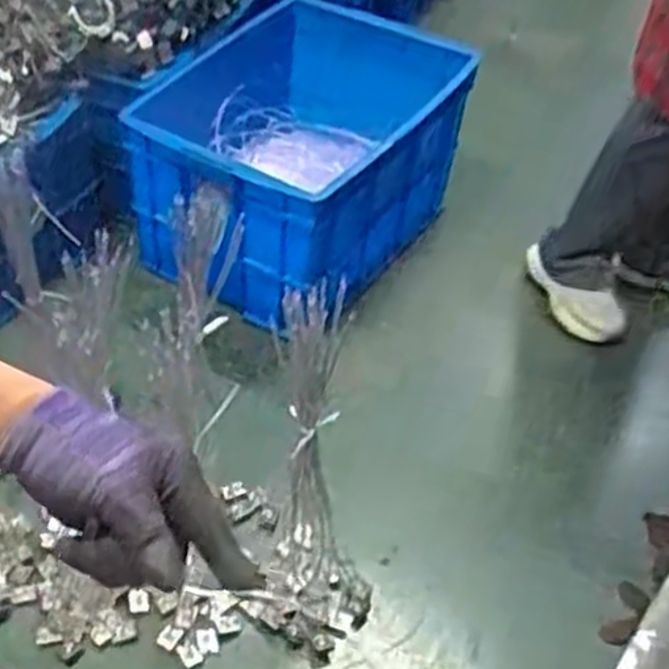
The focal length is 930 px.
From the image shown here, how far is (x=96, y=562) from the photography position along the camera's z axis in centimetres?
47.6

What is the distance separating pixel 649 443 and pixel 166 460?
127.9cm

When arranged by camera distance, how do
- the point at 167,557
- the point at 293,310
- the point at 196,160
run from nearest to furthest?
the point at 167,557, the point at 293,310, the point at 196,160

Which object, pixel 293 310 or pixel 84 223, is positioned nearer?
pixel 293 310

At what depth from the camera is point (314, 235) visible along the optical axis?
1.500 m

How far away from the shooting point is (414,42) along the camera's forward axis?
175.2 centimetres

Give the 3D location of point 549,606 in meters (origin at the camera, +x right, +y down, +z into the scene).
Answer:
(0.290, 0.374, 1.298)

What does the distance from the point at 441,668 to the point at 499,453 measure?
44.2 centimetres

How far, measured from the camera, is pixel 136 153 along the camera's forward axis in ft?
5.148

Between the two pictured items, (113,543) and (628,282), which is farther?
(628,282)

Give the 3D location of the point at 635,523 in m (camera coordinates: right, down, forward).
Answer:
(0.442, 0.286, 1.450)

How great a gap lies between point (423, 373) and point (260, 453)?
37.8 centimetres

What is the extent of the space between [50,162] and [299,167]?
481mm

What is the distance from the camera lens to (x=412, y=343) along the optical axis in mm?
1807

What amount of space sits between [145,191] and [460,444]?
2.267ft

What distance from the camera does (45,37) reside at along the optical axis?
1.558 m

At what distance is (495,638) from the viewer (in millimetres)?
1272

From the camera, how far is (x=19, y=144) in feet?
5.050

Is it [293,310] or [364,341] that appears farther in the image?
[364,341]

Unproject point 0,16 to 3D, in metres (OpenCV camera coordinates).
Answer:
(-0.583, -0.554, 1.600)

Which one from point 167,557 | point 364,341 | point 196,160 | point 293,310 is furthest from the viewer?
point 364,341

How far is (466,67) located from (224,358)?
65.9cm

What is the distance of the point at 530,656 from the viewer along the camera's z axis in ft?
4.093
